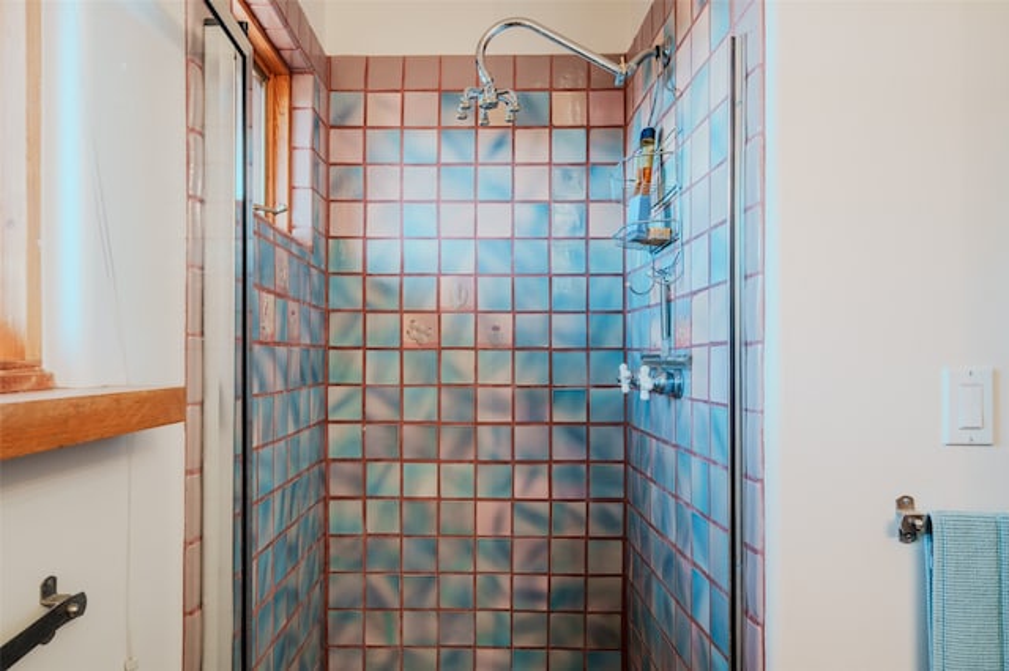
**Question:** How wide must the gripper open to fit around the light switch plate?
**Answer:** about 0.3 feet

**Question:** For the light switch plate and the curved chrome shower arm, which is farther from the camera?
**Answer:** the curved chrome shower arm

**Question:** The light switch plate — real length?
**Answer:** about 0.4 feet

